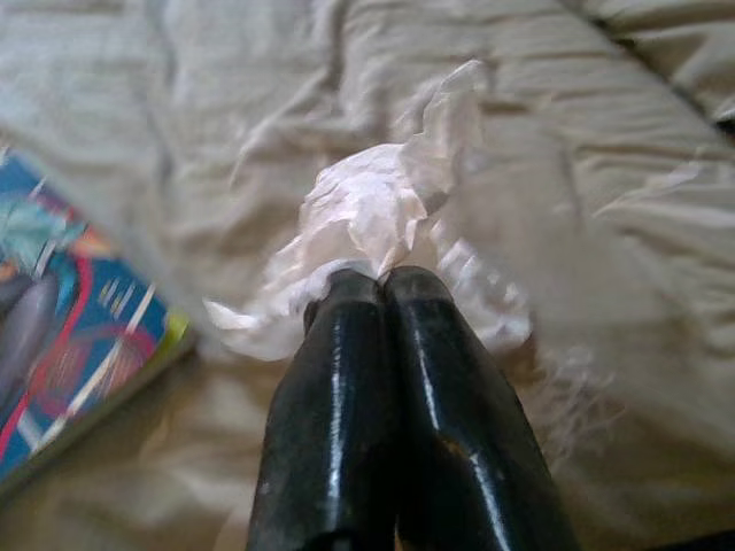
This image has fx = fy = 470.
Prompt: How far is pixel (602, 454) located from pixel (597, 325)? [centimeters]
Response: 6.6

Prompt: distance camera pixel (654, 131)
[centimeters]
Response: 34.8

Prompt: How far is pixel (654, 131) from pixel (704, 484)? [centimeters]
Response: 25.1

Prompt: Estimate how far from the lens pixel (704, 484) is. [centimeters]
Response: 22.9

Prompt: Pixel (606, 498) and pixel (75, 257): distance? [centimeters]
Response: 28.8

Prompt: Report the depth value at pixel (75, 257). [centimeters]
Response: 23.1

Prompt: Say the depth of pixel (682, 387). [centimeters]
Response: 23.6

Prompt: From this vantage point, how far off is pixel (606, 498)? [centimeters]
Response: 21.8

